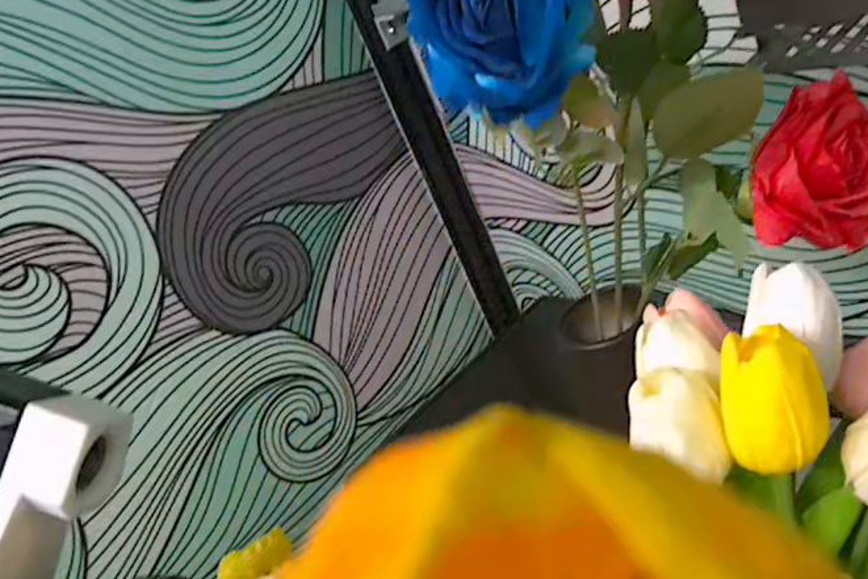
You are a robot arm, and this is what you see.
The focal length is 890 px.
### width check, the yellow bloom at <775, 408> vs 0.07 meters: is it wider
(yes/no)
no

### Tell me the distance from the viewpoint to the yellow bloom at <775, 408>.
It's roughly 0.275 meters from the lens.

